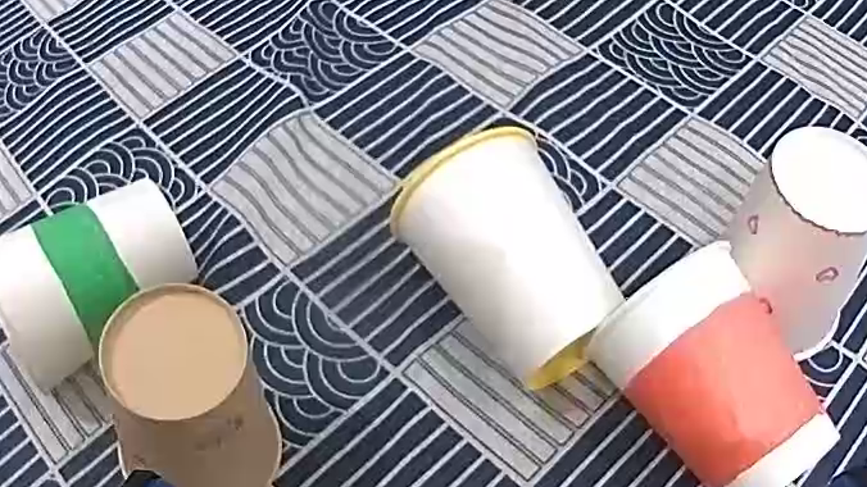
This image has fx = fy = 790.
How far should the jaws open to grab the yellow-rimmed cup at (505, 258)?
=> 6.0 cm
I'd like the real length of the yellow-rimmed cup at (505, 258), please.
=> 9.5 cm
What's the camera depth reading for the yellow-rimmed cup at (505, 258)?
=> 30.1 cm
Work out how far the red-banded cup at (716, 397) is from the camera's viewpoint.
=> 27.0 cm
